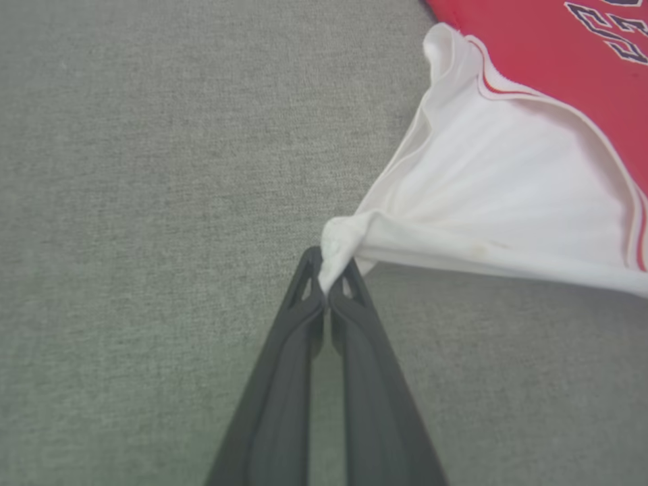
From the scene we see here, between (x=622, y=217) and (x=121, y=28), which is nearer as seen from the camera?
(x=622, y=217)

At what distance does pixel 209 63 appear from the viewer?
0.570ft

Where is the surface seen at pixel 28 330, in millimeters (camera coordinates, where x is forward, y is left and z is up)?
(123, 109, -32)

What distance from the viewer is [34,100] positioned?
0.166 m

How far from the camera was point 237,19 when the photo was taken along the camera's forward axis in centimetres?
19.2

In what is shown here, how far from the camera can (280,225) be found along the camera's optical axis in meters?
0.137

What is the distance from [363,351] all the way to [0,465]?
135 mm

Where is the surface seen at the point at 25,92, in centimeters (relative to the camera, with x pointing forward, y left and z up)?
(17.0, 15.6, 7.9)

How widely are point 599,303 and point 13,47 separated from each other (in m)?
0.335

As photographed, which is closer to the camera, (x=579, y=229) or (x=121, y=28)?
(x=579, y=229)

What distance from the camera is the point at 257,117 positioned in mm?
157

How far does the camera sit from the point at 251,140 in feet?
0.500

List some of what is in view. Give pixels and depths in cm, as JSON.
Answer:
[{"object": "white sleeve", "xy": [518, 189], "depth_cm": 14.1}]

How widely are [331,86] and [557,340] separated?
0.153 m

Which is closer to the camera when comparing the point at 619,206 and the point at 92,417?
the point at 92,417

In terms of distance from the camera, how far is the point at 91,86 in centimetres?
16.9

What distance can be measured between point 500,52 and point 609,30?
8.5 cm

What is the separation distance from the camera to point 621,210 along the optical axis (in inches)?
5.45
